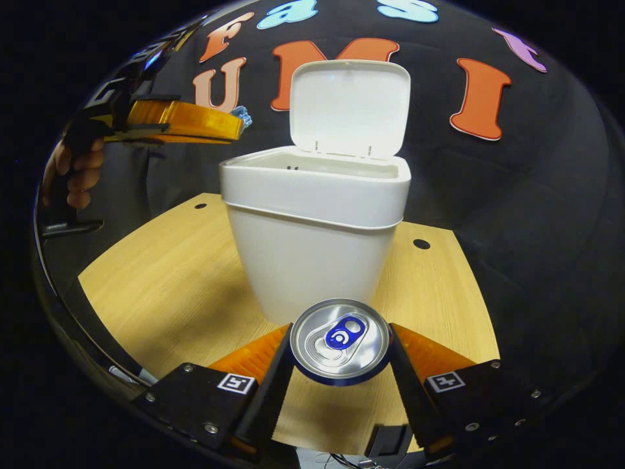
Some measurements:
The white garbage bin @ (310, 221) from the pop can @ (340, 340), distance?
~0.104 m
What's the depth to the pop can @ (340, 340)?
~0.107 m
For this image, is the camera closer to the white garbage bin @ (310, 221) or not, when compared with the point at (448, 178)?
yes
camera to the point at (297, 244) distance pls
~0.191 m
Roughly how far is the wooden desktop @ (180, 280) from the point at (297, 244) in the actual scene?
~0.302 m
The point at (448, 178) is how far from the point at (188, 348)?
~0.681 m
